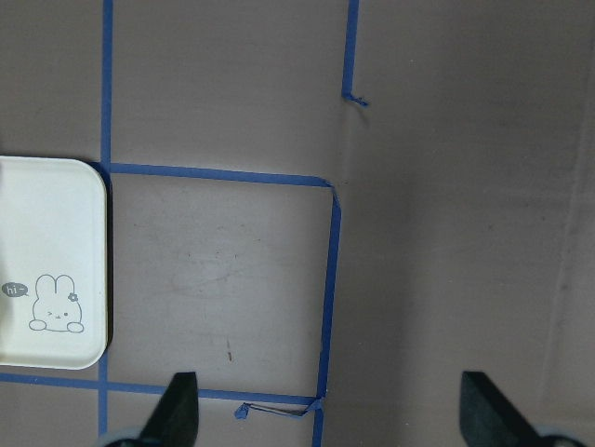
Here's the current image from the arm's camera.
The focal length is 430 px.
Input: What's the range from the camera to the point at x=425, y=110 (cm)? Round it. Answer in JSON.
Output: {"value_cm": 43}
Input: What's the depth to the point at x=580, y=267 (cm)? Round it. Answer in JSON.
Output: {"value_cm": 45}
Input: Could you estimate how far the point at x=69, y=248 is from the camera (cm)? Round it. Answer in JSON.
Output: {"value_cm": 45}
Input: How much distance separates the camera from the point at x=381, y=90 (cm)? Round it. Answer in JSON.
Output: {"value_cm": 43}
